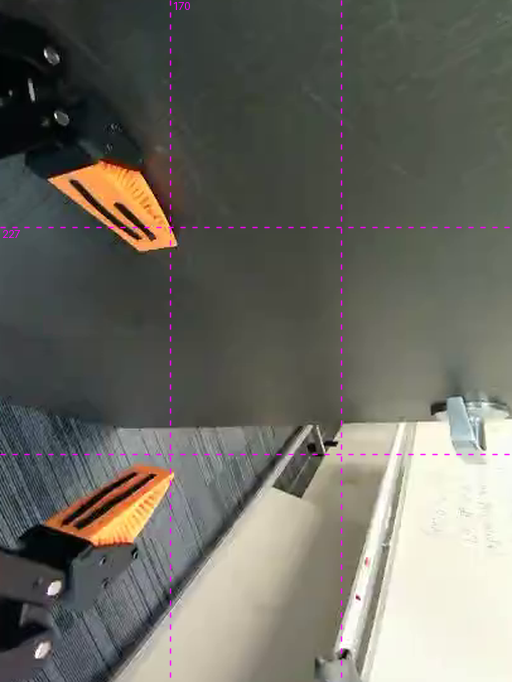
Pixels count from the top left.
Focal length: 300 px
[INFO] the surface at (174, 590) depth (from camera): 108.8 cm
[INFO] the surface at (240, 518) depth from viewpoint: 132.9 cm
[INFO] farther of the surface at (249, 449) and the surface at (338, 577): the surface at (249, 449)
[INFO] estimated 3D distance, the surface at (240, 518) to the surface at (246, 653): 48.9 cm
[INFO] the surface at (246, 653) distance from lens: 86.0 cm
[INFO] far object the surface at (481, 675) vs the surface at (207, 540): the surface at (207, 540)
